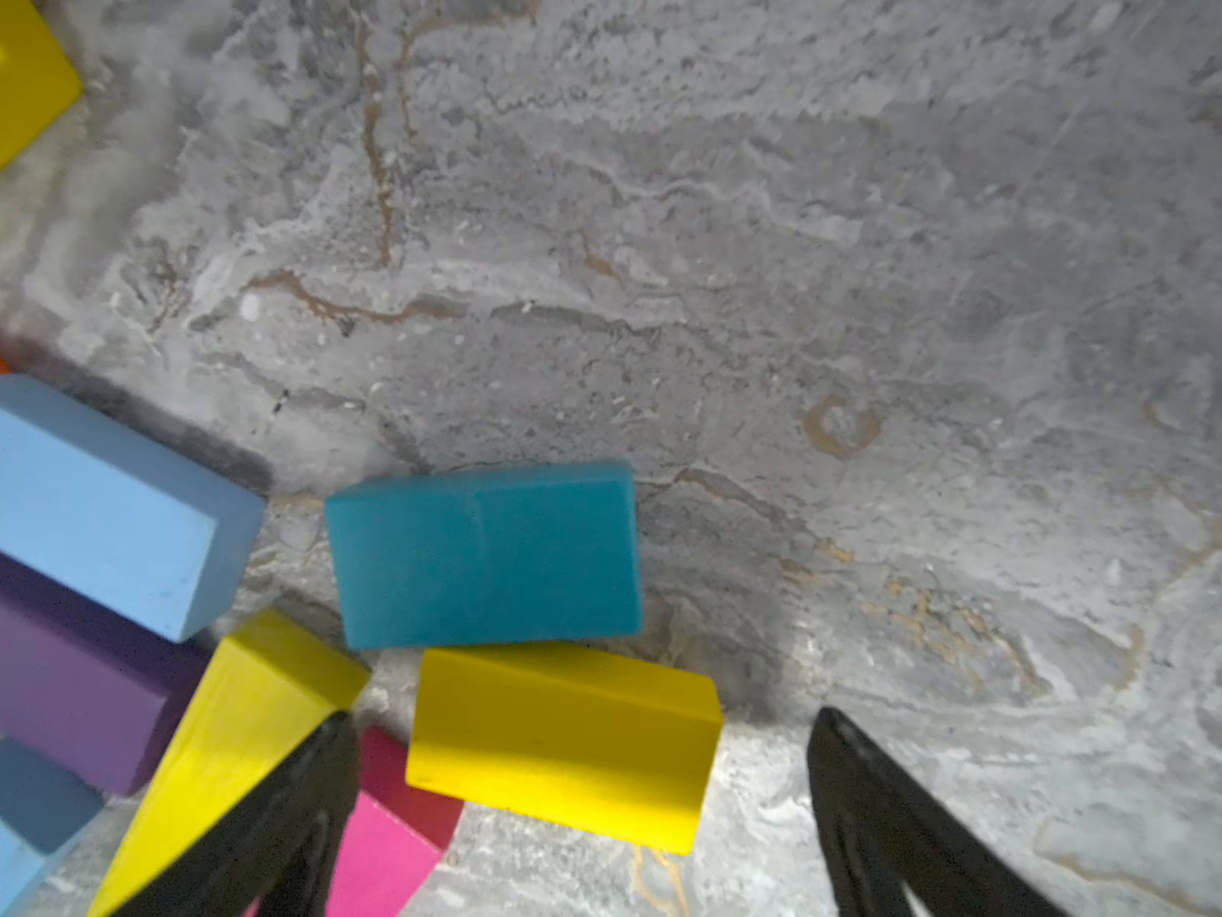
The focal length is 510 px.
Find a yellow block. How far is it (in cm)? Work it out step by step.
Pixel: (566, 736)
Edge pixels: (417, 698), (711, 771)
Size in pixels = sqrt((711 - 417)^2 + (771 - 698)^2) = 303 px
Actual size: about 6.0 cm
Distance from the camera = focal length * actual size / size in pixels = 510 * 6.0 / 303 = 10.1 cm
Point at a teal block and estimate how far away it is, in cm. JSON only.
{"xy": [486, 557], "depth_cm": 9.9}
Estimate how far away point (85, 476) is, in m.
0.10
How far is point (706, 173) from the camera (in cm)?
10.0
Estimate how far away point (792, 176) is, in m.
0.10
